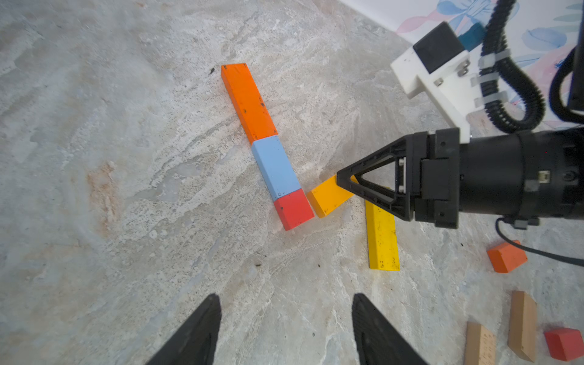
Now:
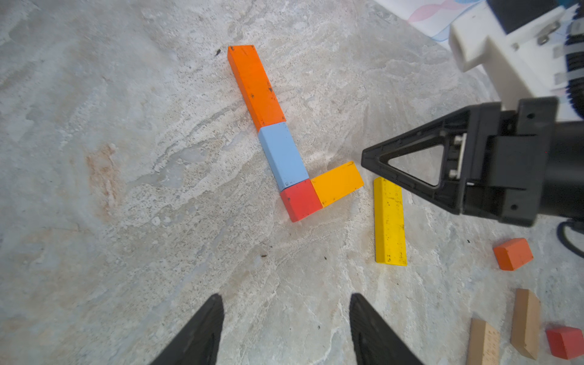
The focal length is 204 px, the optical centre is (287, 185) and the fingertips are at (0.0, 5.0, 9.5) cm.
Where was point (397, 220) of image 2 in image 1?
[388, 226]
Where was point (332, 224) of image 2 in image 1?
[325, 232]
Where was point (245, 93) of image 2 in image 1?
[238, 108]
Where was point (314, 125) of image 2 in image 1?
[306, 136]
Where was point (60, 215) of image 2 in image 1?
[62, 231]
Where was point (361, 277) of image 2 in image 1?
[355, 284]
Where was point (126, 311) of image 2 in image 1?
[124, 323]
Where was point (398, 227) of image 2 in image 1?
[390, 233]
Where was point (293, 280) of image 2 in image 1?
[288, 288]
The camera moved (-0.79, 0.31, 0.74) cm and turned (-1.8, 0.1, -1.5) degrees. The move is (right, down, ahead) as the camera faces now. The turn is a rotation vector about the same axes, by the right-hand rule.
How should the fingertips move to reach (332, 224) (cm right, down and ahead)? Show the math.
Same point in image 1: (325, 232)
Lens distortion: small
Without the rotation = (325, 232) rotated by (1.8, -0.1, 1.5) degrees = (323, 226)
Parallax in x = 323 - 332 = -9 px, too small to triangulate
Depth by eye ~ 21.4 cm
Right of the camera ~ 4.7 cm
Down from the camera ~ 3.8 cm
Offset = (right, down, depth) - fingertips = (4.7, 3.8, 21.4) - (0.0, 5.0, 9.5) = (4.7, -1.2, 11.9) cm
If I closed now, would that point be between the fingertips? no
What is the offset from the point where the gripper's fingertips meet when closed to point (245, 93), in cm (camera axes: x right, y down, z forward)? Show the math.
Same point in image 1: (238, 108)
Lens distortion: small
Without the rotation = (238, 108) rotated by (1.8, -0.1, 1.5) degrees = (239, 99)
Parallax in x = 239 - 245 = -6 px, too small to triangulate
Depth by eye ~ 20.4 cm
Right of the camera ~ -4.2 cm
Down from the camera ~ -8.6 cm
Offset = (right, down, depth) - fingertips = (-4.2, -8.6, 20.4) - (0.0, 5.0, 9.5) = (-4.2, -13.6, 10.9) cm
If I closed now, would that point be between the fingertips? no
